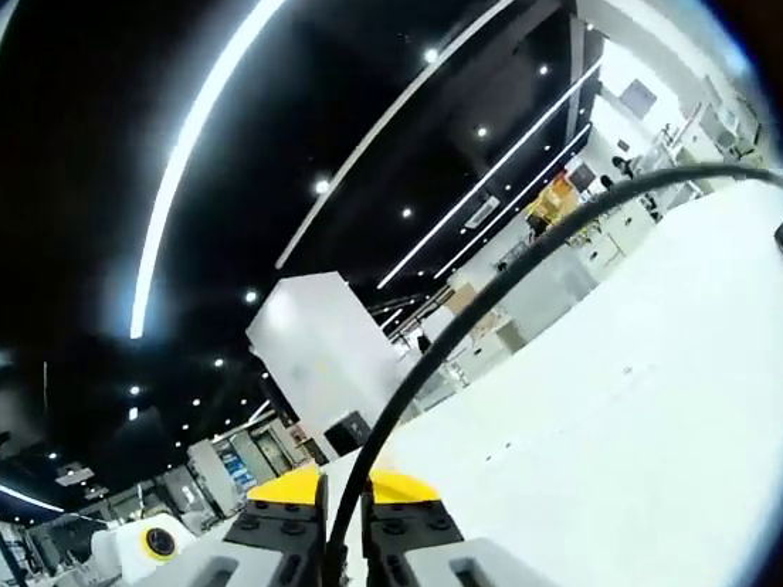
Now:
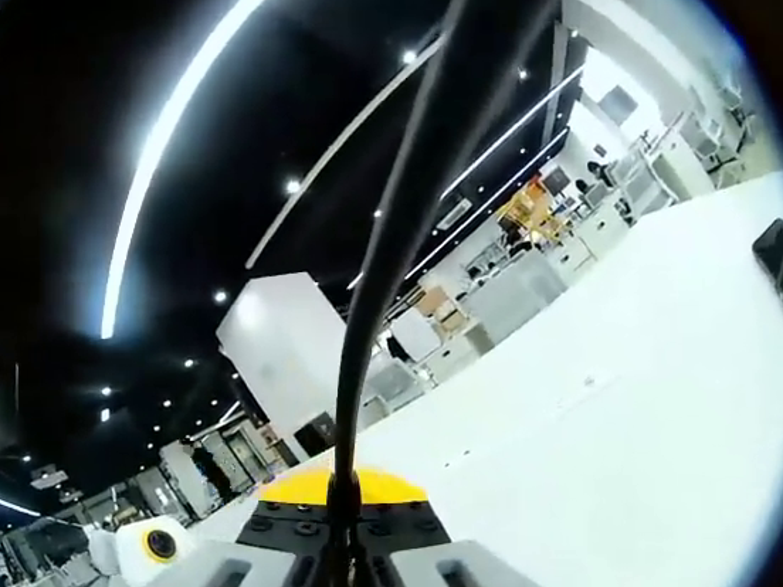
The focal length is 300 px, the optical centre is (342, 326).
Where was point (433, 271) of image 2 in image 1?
[462, 270]
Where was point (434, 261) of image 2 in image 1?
[463, 260]
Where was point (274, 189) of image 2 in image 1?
[302, 190]
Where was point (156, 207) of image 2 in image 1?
[185, 209]
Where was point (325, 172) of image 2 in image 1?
[353, 171]
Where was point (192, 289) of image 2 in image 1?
[221, 290]
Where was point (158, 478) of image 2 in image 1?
[185, 476]
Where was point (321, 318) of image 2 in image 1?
[351, 317]
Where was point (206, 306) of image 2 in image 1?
[236, 307]
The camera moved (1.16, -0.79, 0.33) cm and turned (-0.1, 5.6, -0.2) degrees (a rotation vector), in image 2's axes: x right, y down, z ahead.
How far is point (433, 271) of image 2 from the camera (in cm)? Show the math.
Match in image 1: (462, 270)
Lens distortion: too large to triangulate
Depth ≈ 522.4 cm
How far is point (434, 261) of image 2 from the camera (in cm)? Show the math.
Match in image 1: (463, 260)
Lens distortion: too large to triangulate
Depth ≈ 529.4 cm
